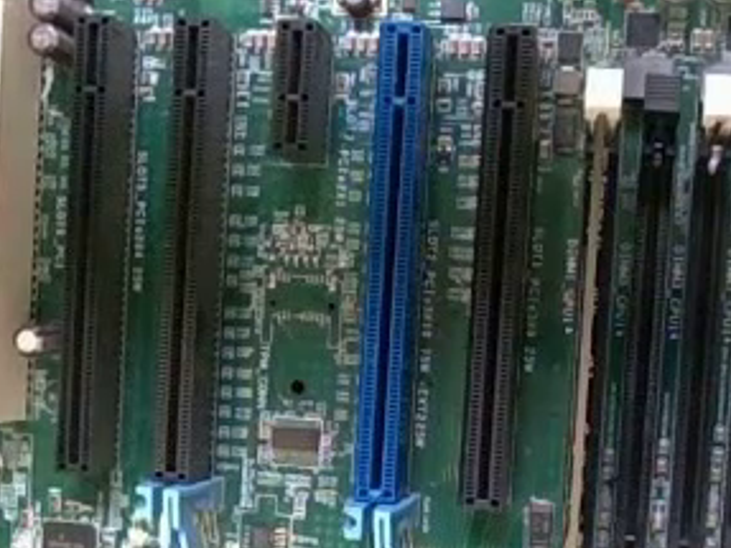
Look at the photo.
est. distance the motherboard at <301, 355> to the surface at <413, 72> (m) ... 0.059
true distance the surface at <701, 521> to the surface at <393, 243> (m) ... 0.078
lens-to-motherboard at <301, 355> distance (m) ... 0.203
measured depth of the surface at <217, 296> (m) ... 0.206
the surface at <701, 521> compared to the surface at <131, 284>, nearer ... surface at <701, 521>
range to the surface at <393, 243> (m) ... 0.193
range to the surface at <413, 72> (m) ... 0.192
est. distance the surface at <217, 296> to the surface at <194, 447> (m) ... 0.030
